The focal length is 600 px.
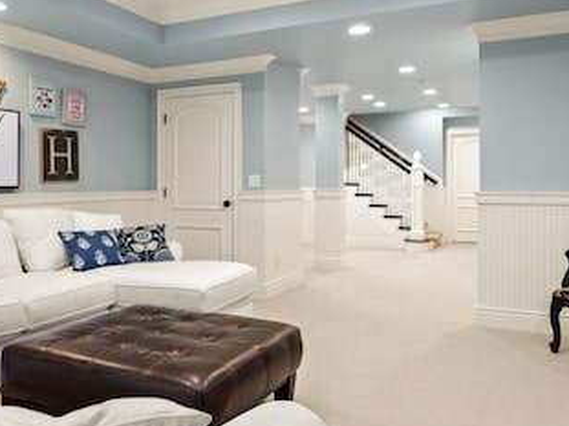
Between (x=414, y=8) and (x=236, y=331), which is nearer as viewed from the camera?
(x=236, y=331)

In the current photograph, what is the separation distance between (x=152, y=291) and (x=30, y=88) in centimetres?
206

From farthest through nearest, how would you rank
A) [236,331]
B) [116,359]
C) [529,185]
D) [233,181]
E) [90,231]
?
[233,181]
[529,185]
[90,231]
[236,331]
[116,359]

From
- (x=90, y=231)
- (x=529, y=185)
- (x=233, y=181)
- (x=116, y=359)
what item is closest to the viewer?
(x=116, y=359)

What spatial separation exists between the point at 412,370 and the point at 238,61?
125 inches

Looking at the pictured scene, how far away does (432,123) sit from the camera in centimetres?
1105

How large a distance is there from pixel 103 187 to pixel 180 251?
52.0 inches

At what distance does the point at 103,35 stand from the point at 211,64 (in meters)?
1.36

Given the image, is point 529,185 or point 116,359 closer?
point 116,359

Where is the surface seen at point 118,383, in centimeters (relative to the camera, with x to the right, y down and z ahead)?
(-60, 61, 213)

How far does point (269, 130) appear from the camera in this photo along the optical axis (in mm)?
5646

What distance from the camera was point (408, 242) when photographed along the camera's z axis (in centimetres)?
971

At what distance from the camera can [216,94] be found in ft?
18.6

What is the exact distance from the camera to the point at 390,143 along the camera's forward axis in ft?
37.1

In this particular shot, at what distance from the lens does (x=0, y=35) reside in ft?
13.3

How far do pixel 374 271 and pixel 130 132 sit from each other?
11.2ft

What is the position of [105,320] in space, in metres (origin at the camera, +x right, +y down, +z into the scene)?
(-0.85, 0.51, 2.75)

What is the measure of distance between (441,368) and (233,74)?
10.6 feet

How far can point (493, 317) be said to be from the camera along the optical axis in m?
4.82

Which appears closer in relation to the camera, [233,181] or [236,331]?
[236,331]

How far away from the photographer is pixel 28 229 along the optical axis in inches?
150

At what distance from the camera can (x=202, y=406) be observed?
2014mm

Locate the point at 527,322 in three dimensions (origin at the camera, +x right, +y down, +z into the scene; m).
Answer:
(1.74, 0.78, 4.74)
